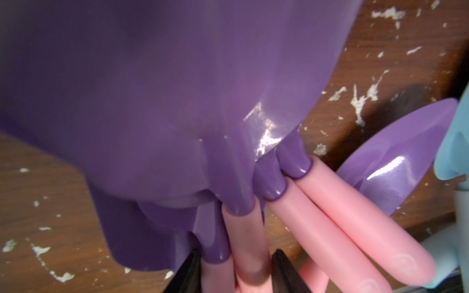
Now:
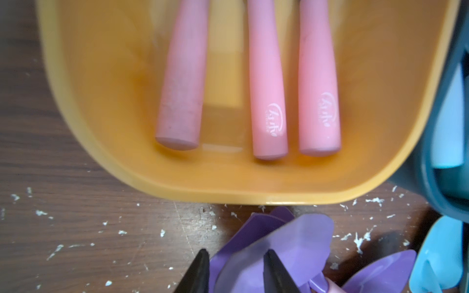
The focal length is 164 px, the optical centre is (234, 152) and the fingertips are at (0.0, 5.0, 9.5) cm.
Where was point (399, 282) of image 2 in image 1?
[422, 164]
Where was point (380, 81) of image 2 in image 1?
out of view
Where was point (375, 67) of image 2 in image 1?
out of view
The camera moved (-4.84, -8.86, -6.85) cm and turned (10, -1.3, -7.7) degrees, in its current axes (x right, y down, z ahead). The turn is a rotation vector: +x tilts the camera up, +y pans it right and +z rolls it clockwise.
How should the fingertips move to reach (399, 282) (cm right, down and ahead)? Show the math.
In image 1: (422, 164)
Lens distortion: small, but non-square pixels can throw off triangulation
Estimated depth: about 17.9 cm
Right of the camera: about 18.2 cm
Down from the camera: about 13.2 cm
From the fingertips = (right, down, depth) - fingertips = (18.2, 13.2, 17.9) - (0.0, 5.0, 9.5) = (18.2, 8.2, 8.4) cm
Between the fingers? no
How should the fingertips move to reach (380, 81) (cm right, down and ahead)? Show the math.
In image 1: out of view, so can't triangulate
Estimated depth: about 9.7 cm
Right of the camera: about 8.7 cm
Down from the camera: about -4.0 cm
From the fingertips = (right, down, depth) - fingertips = (8.7, -4.0, 9.7) - (0.0, 5.0, 9.5) = (8.7, -9.0, 0.2) cm
Between the fingers? no
